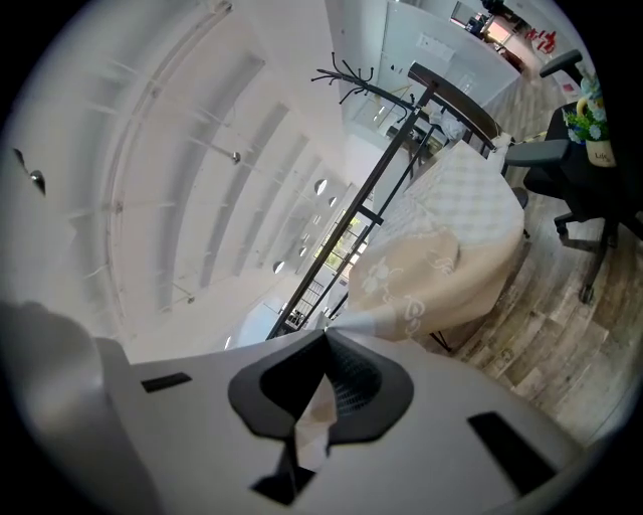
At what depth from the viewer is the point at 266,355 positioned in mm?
66

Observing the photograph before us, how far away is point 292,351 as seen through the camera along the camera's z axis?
7.0 cm

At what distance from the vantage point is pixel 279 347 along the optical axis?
0.241ft

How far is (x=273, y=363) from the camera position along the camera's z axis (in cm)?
6.0

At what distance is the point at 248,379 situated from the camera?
5.0 centimetres

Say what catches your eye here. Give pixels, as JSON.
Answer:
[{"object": "cloth", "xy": [431, 271]}, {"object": "tablecloth", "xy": [319, 402]}]
